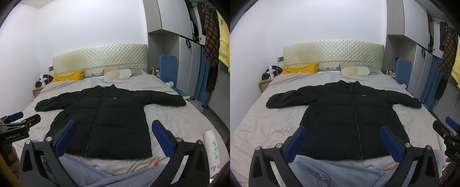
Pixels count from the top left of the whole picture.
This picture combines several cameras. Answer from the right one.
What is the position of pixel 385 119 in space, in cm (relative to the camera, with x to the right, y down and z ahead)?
(25.2, 12.0, 49.1)

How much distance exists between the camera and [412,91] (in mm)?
1472

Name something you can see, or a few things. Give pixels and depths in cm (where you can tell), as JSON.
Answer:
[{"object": "grey bed sheet", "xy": [266, 126]}, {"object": "quilted headboard", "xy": [333, 54], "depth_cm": 134.7}, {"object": "black puffer jacket", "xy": [349, 113], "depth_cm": 53.0}, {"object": "nightstand", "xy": [265, 83]}]

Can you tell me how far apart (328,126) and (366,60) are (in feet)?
4.610

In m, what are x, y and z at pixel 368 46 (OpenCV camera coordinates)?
(0.422, -0.949, 1.312)

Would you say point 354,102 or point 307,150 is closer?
point 307,150

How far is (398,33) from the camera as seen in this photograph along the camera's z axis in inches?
35.68

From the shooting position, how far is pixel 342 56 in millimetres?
1384

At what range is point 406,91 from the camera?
912mm

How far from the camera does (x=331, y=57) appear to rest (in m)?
1.369

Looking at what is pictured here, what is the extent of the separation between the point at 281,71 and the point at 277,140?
1453 millimetres

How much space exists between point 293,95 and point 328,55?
100.1 cm

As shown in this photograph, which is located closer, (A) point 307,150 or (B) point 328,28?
(A) point 307,150

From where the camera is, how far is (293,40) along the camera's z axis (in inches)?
45.47

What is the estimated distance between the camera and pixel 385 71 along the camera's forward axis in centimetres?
159.8

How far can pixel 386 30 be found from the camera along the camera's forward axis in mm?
1164

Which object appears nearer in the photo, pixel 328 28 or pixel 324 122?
pixel 324 122

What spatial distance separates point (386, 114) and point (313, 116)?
467 mm
